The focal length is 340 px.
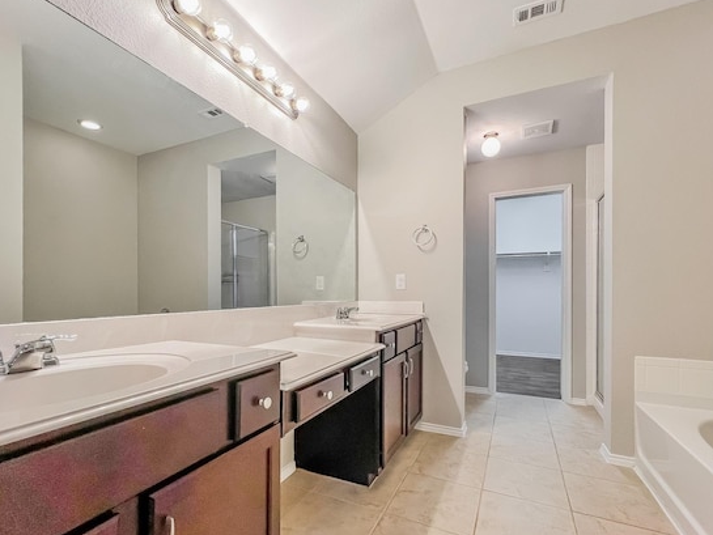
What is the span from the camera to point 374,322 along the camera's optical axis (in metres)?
2.17

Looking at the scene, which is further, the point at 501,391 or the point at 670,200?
the point at 501,391

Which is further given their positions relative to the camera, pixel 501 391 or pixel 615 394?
pixel 501 391

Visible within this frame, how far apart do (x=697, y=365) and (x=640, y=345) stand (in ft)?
0.85

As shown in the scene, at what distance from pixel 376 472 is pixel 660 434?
141cm

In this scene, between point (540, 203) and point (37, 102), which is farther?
point (540, 203)

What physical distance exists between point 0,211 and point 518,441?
9.27 ft

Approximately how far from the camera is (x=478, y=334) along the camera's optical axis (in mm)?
3430

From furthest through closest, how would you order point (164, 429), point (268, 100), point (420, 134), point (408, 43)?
1. point (420, 134)
2. point (408, 43)
3. point (268, 100)
4. point (164, 429)

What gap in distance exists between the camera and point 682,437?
1.52m

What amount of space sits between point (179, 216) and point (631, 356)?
252 cm

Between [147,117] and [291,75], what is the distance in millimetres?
985

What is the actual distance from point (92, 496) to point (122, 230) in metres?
0.91

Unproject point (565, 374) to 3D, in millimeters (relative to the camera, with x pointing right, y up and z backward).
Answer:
(1929, -991, -3148)

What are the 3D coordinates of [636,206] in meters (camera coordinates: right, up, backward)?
(1.64, 0.36, -2.01)

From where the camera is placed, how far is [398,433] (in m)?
2.01

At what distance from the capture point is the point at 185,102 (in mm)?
1392

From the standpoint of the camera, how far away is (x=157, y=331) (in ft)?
4.11

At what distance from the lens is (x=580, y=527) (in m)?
1.48

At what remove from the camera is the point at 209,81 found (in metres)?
1.46

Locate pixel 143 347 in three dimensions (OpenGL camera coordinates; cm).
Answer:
(-72, -27, -114)

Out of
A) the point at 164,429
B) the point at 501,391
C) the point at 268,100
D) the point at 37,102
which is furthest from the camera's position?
the point at 501,391

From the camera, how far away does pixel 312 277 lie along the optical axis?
2226 mm
